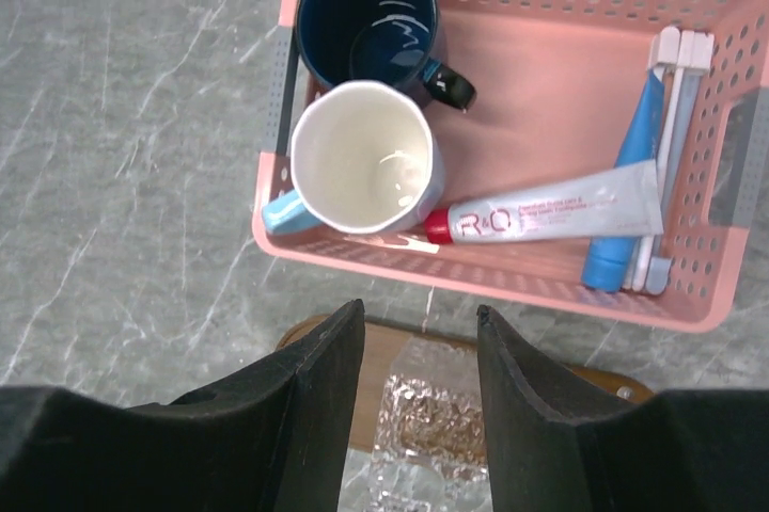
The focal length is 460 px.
Question: How far do I need to slide sideways to line up with the tray at pixel [548, 53]?
Answer: right 3.5 inches

Question: Can you see if the navy mug is left of the fingertips?
Answer: yes

Question: Is the white tube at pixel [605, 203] less than 11 inches from the gripper's fingertips?
Answer: yes

Question: how far is the red cap away from the gripper tips
Answer: approximately 7.7 inches

